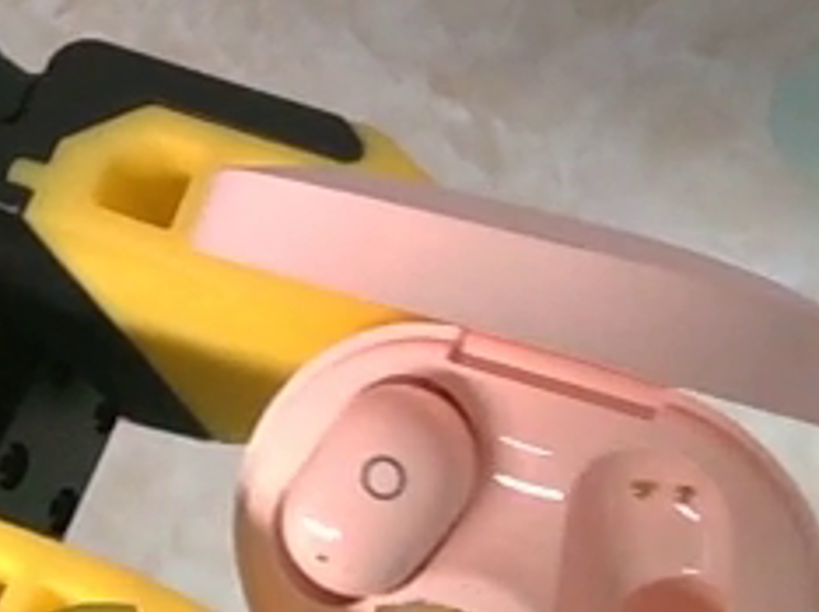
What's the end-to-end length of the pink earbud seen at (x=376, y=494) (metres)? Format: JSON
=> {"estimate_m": 0.02}
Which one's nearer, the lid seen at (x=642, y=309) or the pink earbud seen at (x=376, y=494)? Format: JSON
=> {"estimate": "lid"}
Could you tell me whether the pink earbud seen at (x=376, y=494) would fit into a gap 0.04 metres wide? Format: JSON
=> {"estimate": true}
